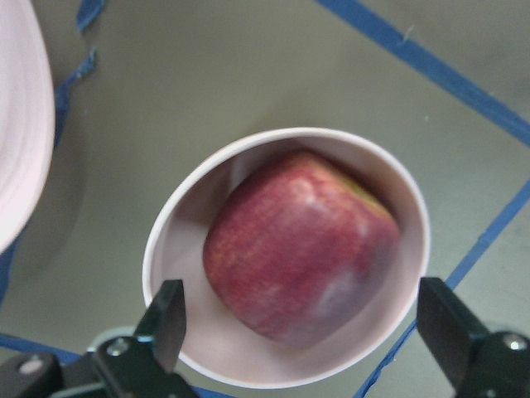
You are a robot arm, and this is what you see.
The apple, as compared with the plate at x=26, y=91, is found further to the right in the image.
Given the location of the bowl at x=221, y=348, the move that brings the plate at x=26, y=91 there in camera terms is 7.6 cm right, 11.4 cm down and 2.6 cm forward.
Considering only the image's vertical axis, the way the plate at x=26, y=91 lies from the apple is up.
